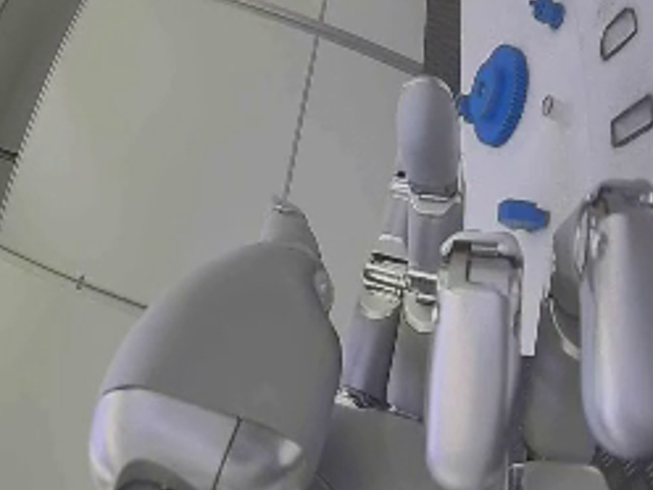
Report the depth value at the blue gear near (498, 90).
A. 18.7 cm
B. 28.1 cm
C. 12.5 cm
A

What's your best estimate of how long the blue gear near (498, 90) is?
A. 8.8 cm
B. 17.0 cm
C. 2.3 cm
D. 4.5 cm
D

